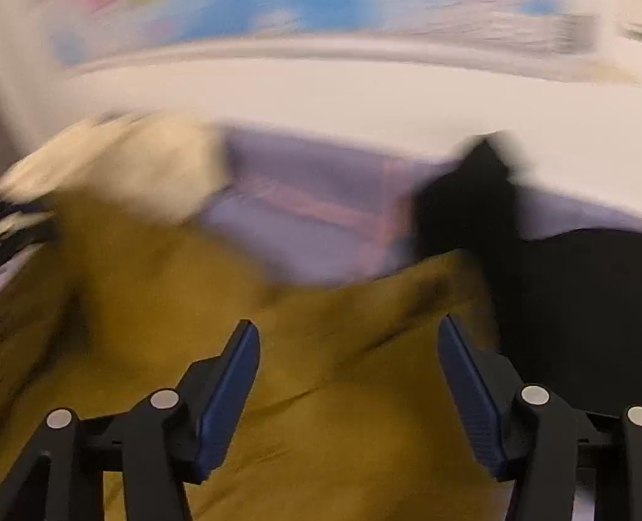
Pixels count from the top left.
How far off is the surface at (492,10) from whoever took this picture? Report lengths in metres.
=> 0.184 m
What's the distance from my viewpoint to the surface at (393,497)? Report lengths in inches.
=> 6.7 in
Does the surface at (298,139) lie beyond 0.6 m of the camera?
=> Nope
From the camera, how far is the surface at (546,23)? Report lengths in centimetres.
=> 16.9 cm
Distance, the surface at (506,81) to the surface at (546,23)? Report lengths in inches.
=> 2.1 in
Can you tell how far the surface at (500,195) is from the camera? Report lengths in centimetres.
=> 22.2 cm
